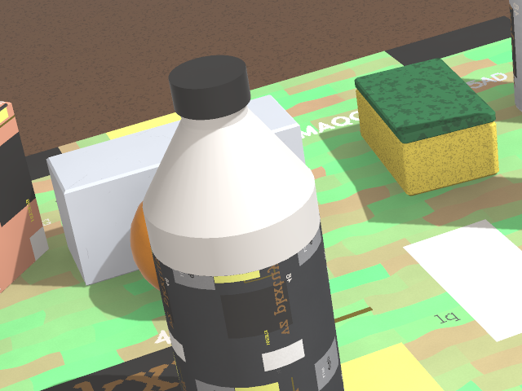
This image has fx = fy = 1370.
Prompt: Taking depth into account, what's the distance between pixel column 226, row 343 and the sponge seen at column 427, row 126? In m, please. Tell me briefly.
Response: Roughly 0.251 meters.

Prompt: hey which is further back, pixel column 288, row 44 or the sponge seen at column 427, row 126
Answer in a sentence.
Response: I think pixel column 288, row 44.

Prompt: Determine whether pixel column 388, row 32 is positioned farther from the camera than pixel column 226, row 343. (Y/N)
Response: Y

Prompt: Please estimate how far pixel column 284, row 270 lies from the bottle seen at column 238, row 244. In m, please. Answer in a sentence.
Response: They're about 0.024 meters apart.

